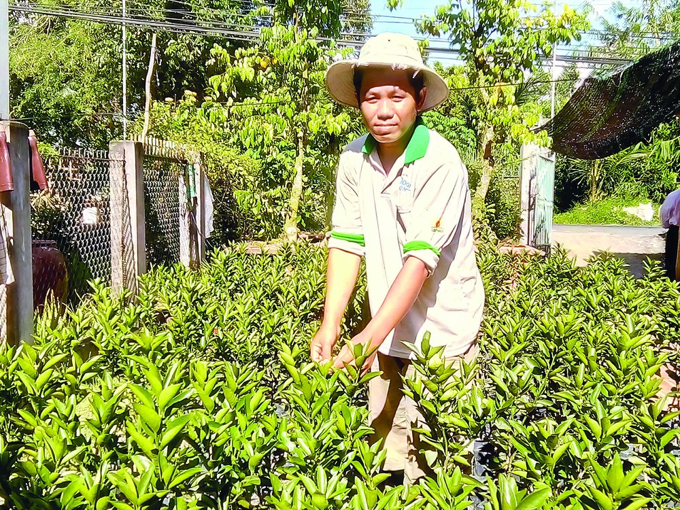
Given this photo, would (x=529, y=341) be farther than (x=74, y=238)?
No

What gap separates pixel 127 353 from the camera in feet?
7.68

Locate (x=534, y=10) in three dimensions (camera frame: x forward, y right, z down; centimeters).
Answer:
(934, 280, -352)

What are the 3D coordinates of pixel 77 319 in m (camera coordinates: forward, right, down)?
(2.67, -1.08, 0.26)

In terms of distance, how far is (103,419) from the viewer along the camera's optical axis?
5.45 feet

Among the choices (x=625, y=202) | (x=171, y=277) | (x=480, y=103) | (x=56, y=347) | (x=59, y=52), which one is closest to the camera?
(x=56, y=347)

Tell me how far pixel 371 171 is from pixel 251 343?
0.83 metres

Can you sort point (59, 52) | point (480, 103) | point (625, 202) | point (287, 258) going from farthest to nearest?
point (625, 202) → point (59, 52) → point (480, 103) → point (287, 258)

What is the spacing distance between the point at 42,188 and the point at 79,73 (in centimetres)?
1731

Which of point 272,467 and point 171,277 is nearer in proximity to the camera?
point 272,467

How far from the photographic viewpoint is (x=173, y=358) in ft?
7.35

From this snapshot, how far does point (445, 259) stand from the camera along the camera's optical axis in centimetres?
243

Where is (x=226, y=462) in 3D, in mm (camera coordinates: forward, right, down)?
(1597, -280, 509)

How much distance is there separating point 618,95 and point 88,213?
639cm

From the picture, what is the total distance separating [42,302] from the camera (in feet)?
16.9

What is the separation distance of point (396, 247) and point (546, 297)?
69.2 inches

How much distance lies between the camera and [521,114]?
377 inches

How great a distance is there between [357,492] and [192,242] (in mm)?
6537

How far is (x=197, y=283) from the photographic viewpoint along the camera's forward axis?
3656 millimetres

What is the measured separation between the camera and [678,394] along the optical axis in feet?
9.15

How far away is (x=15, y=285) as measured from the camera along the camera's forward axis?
3.75 m

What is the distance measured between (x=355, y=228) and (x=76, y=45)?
63.9ft

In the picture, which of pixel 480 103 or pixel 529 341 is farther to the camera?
pixel 480 103
